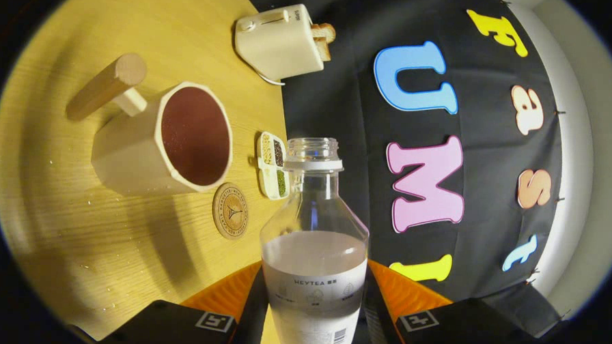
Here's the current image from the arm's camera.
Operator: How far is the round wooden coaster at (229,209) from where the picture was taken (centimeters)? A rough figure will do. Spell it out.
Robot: twenty-nine centimetres
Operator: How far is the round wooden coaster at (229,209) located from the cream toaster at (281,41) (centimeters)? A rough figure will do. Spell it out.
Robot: thirty-seven centimetres
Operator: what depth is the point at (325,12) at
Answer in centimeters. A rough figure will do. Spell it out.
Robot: sixty-nine centimetres
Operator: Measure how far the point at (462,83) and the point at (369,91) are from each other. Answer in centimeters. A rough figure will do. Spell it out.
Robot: thirty-nine centimetres
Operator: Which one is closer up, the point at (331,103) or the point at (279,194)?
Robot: the point at (279,194)
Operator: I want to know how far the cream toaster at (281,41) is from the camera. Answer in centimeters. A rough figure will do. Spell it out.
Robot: thirty-eight centimetres
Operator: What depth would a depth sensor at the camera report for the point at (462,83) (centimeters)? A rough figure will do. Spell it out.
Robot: sixty-four centimetres
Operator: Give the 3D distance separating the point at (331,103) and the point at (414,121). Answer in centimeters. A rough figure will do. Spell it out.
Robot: thirty centimetres
